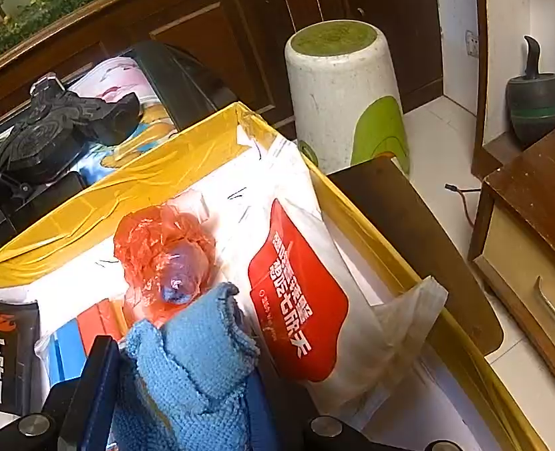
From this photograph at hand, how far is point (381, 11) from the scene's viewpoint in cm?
117.6

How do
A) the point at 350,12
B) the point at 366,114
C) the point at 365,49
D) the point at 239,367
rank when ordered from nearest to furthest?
the point at 239,367 → the point at 365,49 → the point at 366,114 → the point at 350,12

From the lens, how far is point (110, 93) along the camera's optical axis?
410 mm

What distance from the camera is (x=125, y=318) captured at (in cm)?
19.0

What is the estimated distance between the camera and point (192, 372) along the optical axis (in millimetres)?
101

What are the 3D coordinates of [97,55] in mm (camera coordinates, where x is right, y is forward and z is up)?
(-498, 1037, 507)

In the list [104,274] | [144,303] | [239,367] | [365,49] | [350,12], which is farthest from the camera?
[350,12]

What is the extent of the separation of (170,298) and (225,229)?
0.061 metres

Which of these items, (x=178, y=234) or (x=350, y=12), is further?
(x=350, y=12)

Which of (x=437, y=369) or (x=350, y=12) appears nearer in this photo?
(x=437, y=369)

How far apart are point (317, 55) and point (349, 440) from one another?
991mm

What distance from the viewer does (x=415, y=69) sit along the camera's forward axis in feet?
4.566

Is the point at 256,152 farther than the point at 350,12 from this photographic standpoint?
No

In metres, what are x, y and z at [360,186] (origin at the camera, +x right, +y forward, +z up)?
(0.135, 0.652, 0.062)

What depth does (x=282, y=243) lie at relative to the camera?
0.538 feet

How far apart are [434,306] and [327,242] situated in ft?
0.153

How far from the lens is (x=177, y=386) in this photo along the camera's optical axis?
9.8 cm

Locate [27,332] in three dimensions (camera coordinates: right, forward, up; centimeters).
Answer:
(-14.7, 20.5, -6.5)

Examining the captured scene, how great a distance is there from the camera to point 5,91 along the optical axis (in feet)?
3.131

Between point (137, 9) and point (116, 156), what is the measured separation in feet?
2.999

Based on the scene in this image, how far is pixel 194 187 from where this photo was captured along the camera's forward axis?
247 mm

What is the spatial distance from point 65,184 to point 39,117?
0.376 feet

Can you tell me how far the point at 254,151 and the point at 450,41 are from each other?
142.8 centimetres
